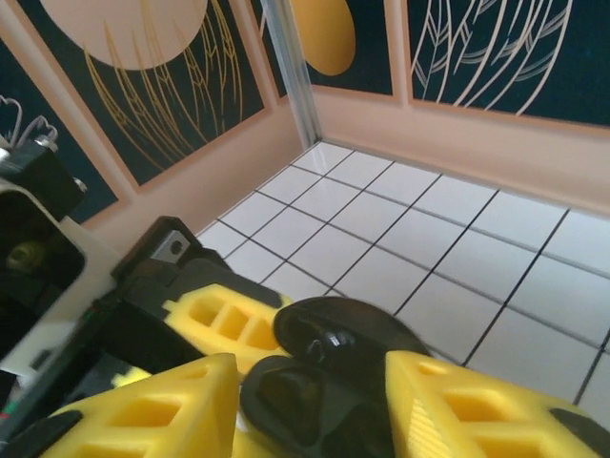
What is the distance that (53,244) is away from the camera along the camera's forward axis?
0.112m

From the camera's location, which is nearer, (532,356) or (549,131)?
(532,356)

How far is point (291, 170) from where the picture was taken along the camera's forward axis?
80.0 cm

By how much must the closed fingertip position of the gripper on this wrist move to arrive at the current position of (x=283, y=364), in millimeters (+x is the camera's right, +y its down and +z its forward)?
(-8, 1, 9)

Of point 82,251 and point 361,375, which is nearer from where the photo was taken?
point 361,375

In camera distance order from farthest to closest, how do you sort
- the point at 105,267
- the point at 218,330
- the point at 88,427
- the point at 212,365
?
the point at 105,267 > the point at 218,330 > the point at 212,365 > the point at 88,427

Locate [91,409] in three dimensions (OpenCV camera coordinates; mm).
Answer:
(-37, 31, 65)

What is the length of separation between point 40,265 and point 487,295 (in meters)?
0.479

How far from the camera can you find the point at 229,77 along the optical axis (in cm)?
72.7

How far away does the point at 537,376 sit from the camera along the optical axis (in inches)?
15.28

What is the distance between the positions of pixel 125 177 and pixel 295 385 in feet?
2.151

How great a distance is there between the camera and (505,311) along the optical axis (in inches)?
17.68

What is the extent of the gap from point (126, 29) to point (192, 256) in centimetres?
57.7

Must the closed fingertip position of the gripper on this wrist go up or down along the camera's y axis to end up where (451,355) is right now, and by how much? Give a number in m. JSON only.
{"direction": "down", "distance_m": 0.105}

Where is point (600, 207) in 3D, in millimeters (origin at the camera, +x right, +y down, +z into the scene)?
(417, -36, 524)

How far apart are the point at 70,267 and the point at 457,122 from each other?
627 mm

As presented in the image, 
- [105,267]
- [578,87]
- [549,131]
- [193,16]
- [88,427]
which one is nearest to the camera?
[88,427]

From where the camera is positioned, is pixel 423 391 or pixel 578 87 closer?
pixel 423 391

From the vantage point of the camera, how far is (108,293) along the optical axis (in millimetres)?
142

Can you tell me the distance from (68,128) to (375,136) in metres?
0.552

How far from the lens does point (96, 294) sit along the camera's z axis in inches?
5.53

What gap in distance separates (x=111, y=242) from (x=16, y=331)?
0.616m

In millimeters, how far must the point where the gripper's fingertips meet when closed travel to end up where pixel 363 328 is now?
17

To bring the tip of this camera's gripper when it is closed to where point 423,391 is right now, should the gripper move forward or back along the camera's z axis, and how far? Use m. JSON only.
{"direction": "back", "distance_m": 0.024}

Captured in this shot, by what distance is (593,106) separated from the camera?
46.7 cm

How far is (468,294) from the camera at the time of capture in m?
0.479

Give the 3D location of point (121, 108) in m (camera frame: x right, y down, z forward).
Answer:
(-0.302, -0.205, 0.615)
